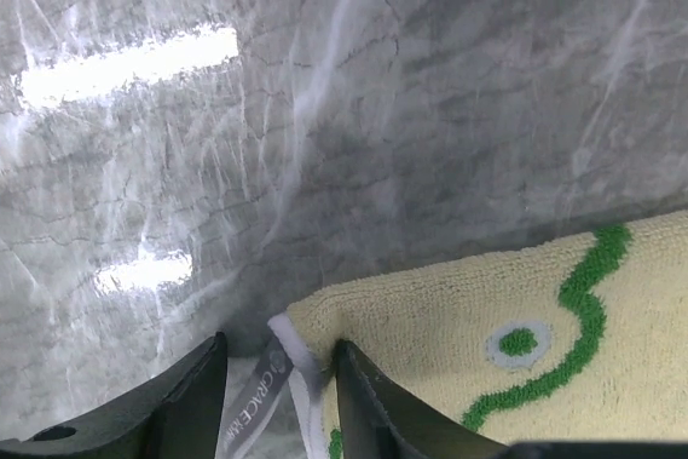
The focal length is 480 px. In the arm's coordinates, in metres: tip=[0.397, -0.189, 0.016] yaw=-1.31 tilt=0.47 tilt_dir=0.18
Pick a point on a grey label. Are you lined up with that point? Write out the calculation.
Grey label: pixel (250, 411)
Going straight down, the gripper lands at: (280, 348)
Gap right in the image ≈ -0.010 m
Gap up in the image ≈ -0.026 m
Image right, in the arm's axes = (cos(yaw), sin(yaw)) = (cos(-1.31), sin(-1.31)) = (0.258, -0.966)
Image up, in the arm's axes = (-sin(yaw), cos(yaw)) = (0.966, 0.258)
Move = gap right · image right + gap up · image up = -0.010 · (0.258, -0.966) + (-0.026) · (0.966, 0.258) = (-0.028, 0.003) m
New position = tip + move = (0.397, -0.189) + (-0.028, 0.003) = (0.369, -0.186) m
Distance to move = √((-0.028)² + 0.003²) = 0.028 m
Lined up (within 0.02 m)? 0.028 ≥ 0.02, so no
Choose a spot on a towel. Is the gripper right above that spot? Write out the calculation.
Towel: pixel (555, 340)
Going straight down, the gripper lands at: (280, 348)
Gap right in the image ≈ 0.087 m
Gap up in the image ≈ 0.004 m
Image right, in the arm's axes = (cos(yaw), sin(yaw)) = (cos(-1.31), sin(-1.31)) = (0.258, -0.966)
Image up, in the arm's axes = (-sin(yaw), cos(yaw)) = (0.966, 0.258)
Move = gap right · image right + gap up · image up = 0.087 · (0.258, -0.966) + 0.004 · (0.966, 0.258) = (0.026, -0.083) m
New position = tip + move = (0.397, -0.189) + (0.026, -0.083) = (0.423, -0.272) m
Distance to move = √(0.026² + (-0.083)²) = 0.087 m
Lined up (within 0.02 m)? 0.087 ≥ 0.02, so no
